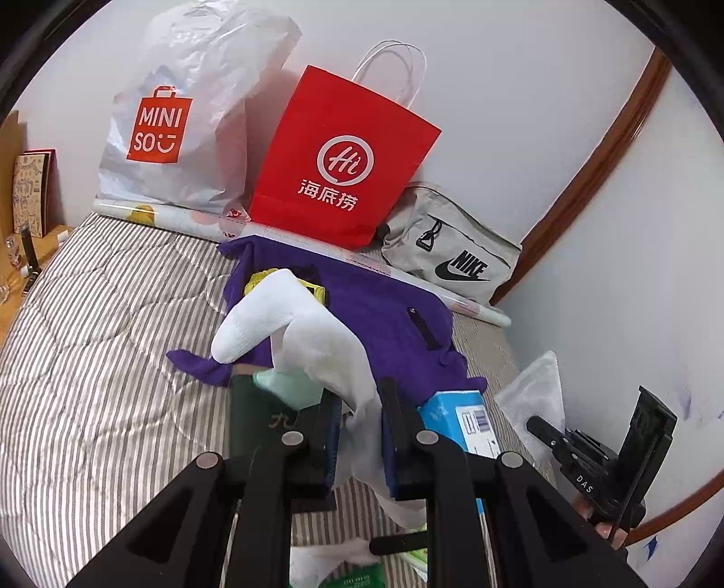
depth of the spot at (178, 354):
0.216 m
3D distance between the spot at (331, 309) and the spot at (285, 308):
0.277 m
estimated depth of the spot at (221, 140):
0.273 m
